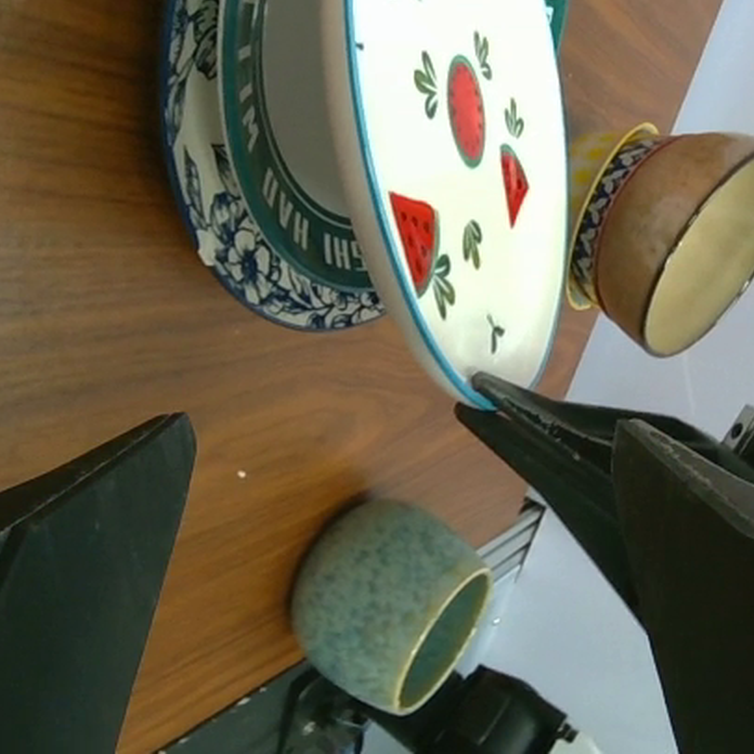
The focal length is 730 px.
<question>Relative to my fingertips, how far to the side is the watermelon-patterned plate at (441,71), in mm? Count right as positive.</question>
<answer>10</answer>
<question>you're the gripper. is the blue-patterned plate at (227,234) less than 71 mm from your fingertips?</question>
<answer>no</answer>
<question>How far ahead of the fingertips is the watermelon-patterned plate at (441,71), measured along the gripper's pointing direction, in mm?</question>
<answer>136</answer>
